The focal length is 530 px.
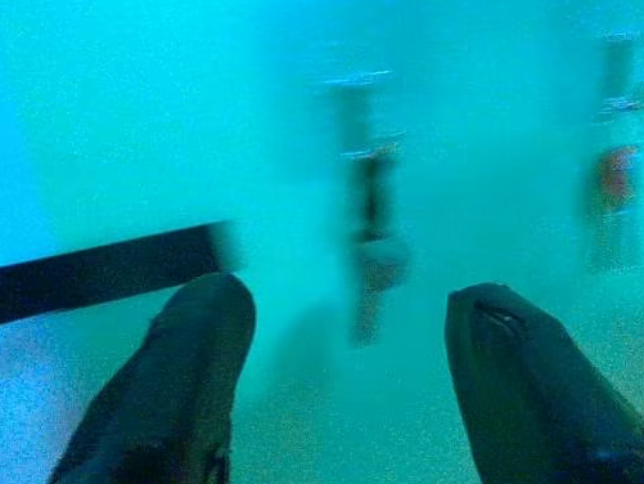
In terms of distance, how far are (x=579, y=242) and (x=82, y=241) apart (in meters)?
0.15

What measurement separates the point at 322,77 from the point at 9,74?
0.239 ft

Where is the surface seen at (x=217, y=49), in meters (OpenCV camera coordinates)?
(-0.026, -0.047, 0.129)

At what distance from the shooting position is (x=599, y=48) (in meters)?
0.16

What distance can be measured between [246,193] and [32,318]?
2.48 inches

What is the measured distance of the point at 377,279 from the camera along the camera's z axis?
0.511 feet

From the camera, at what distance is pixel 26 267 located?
126 mm

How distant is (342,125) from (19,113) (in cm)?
7.8

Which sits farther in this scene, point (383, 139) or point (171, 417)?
point (383, 139)

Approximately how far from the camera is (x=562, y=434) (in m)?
0.06

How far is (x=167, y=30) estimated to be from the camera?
0.12 meters

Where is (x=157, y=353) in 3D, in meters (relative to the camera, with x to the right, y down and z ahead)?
(-0.023, 0.016, 0.072)

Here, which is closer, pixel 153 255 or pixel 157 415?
pixel 157 415

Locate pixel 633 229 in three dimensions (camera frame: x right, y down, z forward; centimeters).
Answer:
(10.8, -0.4, 18.3)

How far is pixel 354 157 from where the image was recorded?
0.14m

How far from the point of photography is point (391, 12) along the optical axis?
0.451 ft

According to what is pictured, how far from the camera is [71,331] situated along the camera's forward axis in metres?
0.13

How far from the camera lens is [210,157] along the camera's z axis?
0.443ft

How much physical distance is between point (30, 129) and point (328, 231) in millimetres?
79
